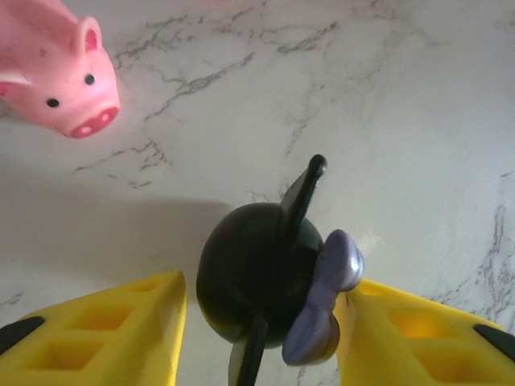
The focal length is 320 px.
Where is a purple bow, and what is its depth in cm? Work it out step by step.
Position in the image: (314, 335)
Endpoints: (302, 363), (351, 239)
Size in the image = sqrt((351 - 302)^2 + (363 - 239)^2) = 133 px
True size: about 2.9 cm
Depth = focal length * true size / size in the image = 320 * 2.9 / 133 = 7.0 cm
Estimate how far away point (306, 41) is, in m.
0.12
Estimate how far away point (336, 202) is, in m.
0.12
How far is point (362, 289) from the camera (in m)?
0.08
